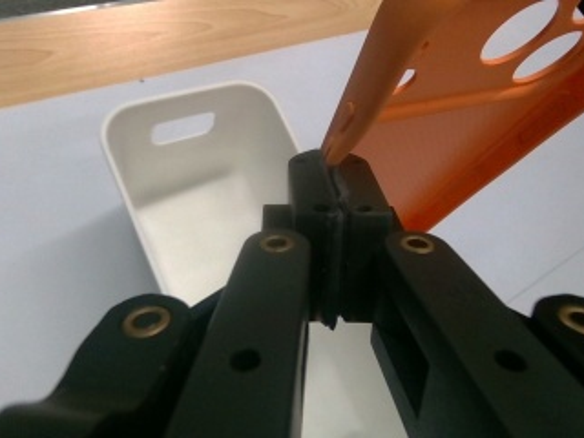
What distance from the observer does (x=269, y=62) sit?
0.36 m

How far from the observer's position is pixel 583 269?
14.71 inches

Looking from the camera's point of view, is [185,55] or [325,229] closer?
[325,229]

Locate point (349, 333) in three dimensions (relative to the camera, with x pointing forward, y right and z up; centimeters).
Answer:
(28.6, 4.2, -8.3)

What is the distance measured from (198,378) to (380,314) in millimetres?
47

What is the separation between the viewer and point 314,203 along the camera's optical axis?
0.09 meters

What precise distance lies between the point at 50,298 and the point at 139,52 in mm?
226

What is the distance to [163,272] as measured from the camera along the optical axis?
0.27 metres

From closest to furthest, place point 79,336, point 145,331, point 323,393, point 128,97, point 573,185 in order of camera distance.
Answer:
1. point 145,331
2. point 79,336
3. point 323,393
4. point 128,97
5. point 573,185

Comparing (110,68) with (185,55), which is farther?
(185,55)

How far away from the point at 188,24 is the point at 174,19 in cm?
1.4

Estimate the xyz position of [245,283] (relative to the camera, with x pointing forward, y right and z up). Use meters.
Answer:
(0.069, -0.008, -0.011)

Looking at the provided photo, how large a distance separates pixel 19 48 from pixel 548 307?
1.313 ft

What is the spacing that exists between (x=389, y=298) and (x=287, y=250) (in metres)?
0.02

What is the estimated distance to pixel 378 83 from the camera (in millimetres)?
87

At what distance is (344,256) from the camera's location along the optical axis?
92 millimetres

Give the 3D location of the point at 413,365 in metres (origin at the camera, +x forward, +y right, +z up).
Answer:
(0.073, 0.023, -0.027)

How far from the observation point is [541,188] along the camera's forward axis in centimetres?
39.8

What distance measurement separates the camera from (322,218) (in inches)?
3.53

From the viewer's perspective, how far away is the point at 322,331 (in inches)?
11.03

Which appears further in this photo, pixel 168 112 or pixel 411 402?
pixel 168 112

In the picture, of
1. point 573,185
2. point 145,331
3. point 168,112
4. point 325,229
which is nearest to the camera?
point 145,331

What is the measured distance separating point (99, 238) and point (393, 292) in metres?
0.24
